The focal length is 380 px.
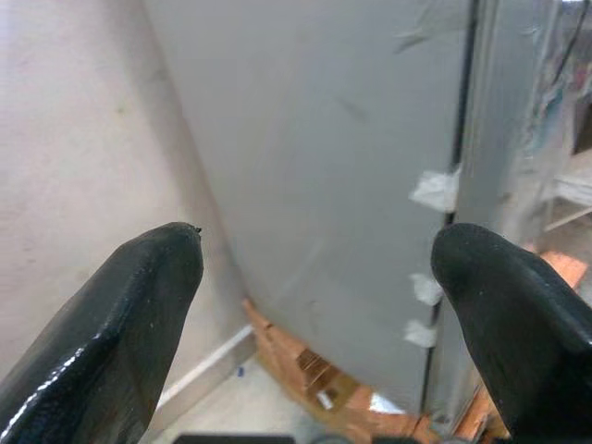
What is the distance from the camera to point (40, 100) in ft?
1.65

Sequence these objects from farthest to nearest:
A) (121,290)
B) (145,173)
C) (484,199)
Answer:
(145,173), (484,199), (121,290)

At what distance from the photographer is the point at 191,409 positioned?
2.924 feet

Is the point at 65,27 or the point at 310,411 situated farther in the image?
the point at 310,411

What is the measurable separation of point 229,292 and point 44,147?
0.47 metres

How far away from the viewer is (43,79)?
499 millimetres

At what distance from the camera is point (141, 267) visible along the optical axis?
0.229ft

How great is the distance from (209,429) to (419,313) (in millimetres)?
657

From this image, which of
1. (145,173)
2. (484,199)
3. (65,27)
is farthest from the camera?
(145,173)

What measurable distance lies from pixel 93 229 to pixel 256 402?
55.4cm

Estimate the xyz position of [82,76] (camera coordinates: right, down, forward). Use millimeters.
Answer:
(-302, -202, 528)

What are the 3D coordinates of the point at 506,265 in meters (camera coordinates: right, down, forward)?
(0.042, 0.009, 0.076)

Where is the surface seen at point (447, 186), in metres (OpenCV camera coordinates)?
(0.122, -0.028, 0.308)

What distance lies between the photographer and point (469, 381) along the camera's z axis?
1.686ft

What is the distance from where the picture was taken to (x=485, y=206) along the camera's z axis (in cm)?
30.1

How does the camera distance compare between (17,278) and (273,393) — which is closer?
(17,278)

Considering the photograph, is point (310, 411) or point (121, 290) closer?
point (121, 290)

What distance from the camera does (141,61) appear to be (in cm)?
57.2

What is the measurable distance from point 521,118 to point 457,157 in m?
0.05

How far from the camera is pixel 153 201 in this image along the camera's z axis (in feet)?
2.19

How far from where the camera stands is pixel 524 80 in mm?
237

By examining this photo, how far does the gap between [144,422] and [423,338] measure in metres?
0.42

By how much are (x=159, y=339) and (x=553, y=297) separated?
0.239 feet
